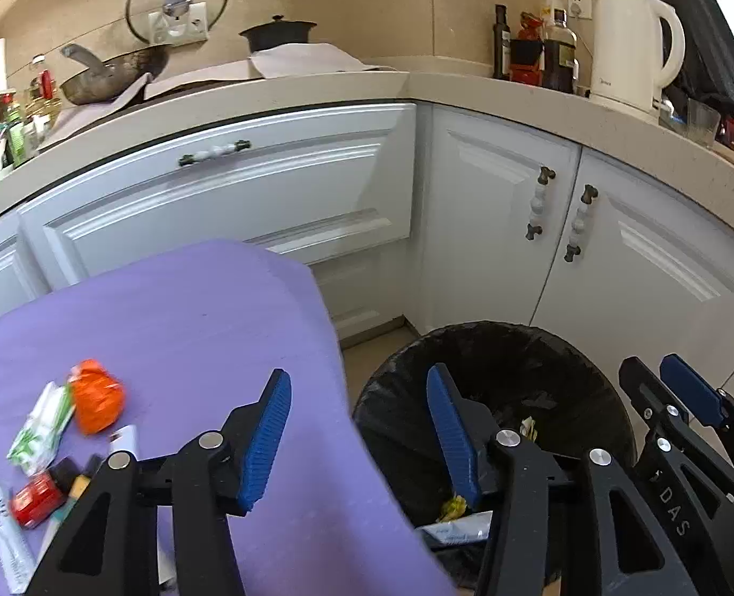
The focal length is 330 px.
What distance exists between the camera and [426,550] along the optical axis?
0.401 feet

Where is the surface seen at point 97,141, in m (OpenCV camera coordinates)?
(-0.440, -0.256, 0.353)

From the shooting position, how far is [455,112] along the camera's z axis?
0.52 meters

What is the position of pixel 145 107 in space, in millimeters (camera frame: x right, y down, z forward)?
(-362, -314, 378)

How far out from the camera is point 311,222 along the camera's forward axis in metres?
0.63

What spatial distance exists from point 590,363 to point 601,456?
0.948ft

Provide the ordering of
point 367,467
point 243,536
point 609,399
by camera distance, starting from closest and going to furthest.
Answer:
1. point 243,536
2. point 367,467
3. point 609,399

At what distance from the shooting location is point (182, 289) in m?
0.28

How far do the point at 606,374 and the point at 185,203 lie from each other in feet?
2.42

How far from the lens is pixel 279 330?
236 millimetres

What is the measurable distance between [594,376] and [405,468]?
21.9cm

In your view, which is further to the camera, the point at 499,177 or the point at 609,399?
the point at 499,177

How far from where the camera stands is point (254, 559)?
0.368 feet

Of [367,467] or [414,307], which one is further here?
[414,307]

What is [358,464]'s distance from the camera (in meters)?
0.16

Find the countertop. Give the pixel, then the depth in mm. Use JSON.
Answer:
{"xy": [300, 90], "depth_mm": 484}

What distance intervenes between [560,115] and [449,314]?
53.0 centimetres

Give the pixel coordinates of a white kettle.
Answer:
(637, 51)

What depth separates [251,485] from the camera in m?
0.07
